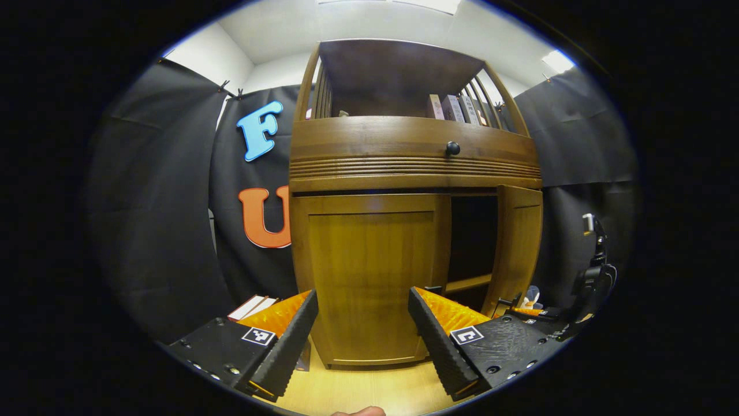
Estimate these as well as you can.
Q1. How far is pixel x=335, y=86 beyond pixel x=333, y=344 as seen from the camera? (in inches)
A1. It's 11.0 inches deeper.

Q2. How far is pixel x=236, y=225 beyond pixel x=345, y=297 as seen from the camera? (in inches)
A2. It's 12.1 inches deeper.

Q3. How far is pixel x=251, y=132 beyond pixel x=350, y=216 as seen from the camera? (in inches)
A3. It's 13.8 inches deeper.

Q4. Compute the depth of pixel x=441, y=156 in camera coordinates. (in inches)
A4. The depth is 10.9 inches.

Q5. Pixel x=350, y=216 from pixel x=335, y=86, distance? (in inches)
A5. The distance is about 25.7 inches.

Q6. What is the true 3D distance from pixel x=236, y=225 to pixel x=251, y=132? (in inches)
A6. Around 17.9 inches, point to point.

